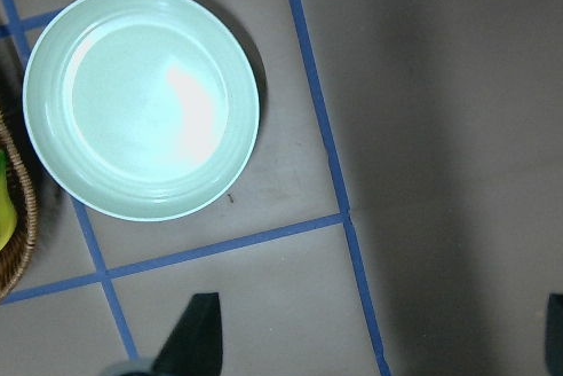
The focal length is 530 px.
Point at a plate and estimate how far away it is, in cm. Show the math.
Position in the image: (140, 96)
Edges: (23, 103), (258, 103)
Size in pixels = 258 - 23 = 235 px
True size ≈ 19.3 cm
Distance from the camera = focal length * true size / size in pixels = 530 * 19.3 / 235 = 43.5 cm
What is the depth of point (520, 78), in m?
0.477
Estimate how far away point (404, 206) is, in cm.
49.7
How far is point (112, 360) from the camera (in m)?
0.518
